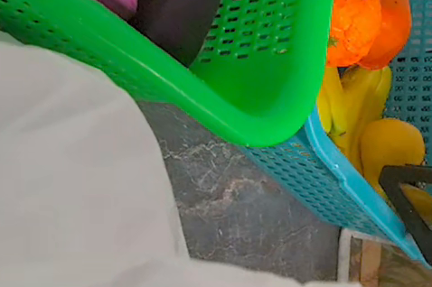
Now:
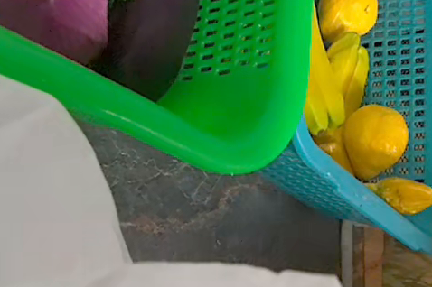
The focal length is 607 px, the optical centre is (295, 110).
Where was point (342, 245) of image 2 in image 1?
[340, 255]
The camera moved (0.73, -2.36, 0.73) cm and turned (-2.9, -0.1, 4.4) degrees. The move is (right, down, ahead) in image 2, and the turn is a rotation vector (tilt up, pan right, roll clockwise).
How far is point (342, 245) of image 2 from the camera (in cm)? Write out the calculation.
Match in image 1: (340, 255)
Lens distortion: small, but non-square pixels can throw off triangulation
Depth by eye: about 58.5 cm
